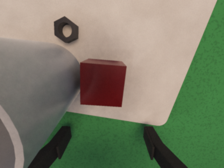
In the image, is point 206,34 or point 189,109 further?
point 189,109

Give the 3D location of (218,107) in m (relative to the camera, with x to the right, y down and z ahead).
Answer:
(0.140, 0.031, 0.143)

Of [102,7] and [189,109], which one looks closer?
[102,7]

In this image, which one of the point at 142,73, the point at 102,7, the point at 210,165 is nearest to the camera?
the point at 102,7

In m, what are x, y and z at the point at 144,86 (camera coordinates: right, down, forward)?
(0.038, 0.003, 0.128)

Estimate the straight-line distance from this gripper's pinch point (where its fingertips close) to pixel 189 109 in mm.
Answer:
111

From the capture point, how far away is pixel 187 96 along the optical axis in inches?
5.37

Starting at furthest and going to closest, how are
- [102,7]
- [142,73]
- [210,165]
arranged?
[210,165]
[142,73]
[102,7]

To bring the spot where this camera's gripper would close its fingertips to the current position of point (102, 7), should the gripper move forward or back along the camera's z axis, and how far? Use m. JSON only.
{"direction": "back", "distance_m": 0.033}

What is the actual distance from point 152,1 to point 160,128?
0.15 meters

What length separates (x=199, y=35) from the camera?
0.11 metres

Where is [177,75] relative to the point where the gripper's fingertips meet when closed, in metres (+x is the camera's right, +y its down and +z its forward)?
(0.081, -0.069, -0.011)

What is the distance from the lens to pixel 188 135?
155mm

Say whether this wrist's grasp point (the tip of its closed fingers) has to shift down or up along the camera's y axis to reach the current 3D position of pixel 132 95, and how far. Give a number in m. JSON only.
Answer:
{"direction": "up", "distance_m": 0.045}

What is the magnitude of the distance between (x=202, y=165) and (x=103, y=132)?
171mm

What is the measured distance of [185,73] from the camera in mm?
124

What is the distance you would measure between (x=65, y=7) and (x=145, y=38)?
0.271ft

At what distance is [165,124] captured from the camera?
149 millimetres

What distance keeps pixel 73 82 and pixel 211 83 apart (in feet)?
0.52

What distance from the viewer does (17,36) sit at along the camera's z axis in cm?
10.9

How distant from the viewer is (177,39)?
0.11m

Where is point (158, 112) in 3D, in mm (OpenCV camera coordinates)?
(60, 36, 139)

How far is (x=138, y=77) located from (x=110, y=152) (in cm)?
12.1

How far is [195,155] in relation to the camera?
6.61 inches

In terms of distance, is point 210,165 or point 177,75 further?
point 210,165

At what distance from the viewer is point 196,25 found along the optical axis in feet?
0.36

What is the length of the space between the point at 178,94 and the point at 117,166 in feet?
0.47
